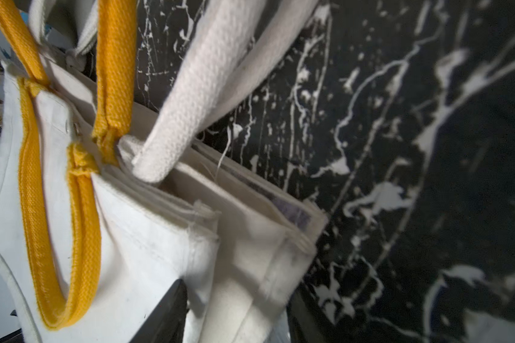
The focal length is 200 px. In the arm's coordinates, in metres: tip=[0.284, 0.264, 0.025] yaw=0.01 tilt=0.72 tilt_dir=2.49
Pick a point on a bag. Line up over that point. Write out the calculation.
Bag: pixel (159, 238)
Spot straight below the gripper: (239, 287)
Gap right in the picture ≈ -0.025 m
Gap up in the picture ≈ 0.024 m
Picture right, in the arm's axes = (cos(yaw), sin(yaw)) = (cos(0.01), sin(0.01)) = (1.000, 0.010)
Picture up, in the arm's axes = (-sin(yaw), cos(yaw)) = (-0.010, 1.000)
Move = gap right × picture right + gap up × picture up = -0.025 × (1.000, 0.010) + 0.024 × (-0.010, 1.000) = (-0.025, 0.024) m
New position = tip + move = (0.284, 0.264) + (-0.025, 0.024) = (0.259, 0.288) m
Distance to move = √((-0.025)² + 0.024²) = 0.035 m
Lined up to begin with (within 0.02 m)? 0.035 ≥ 0.02, so no
